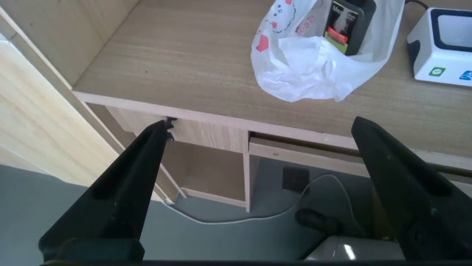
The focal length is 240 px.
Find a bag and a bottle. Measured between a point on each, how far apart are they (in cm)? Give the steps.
Bag: pixel (304, 69), depth ≈ 27.6 cm
Bottle: pixel (351, 12), depth ≈ 35.1 cm
Difference across the image ≈ 14.2 cm
Depth difference = 35.1 − 27.6 = 7.5 cm
Straight-line distance = √(difference across the image² + depth difference²) = √(14.2² + 7.5²) = 16.1 cm
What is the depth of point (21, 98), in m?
0.432
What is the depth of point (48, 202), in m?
1.012
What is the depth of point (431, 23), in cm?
36.9
